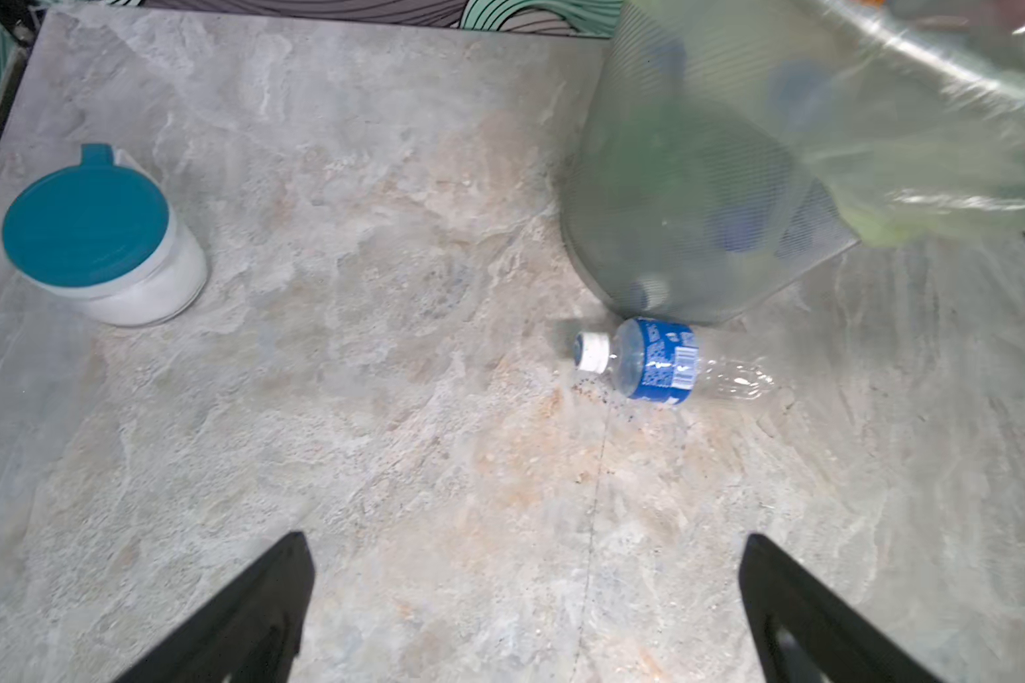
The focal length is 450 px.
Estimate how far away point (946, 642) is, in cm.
35.7
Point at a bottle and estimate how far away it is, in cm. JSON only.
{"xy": [664, 361], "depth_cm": 34.0}
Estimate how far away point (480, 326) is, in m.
0.389
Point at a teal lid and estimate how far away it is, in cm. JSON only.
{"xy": [86, 223], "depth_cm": 28.0}
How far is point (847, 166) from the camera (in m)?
0.206
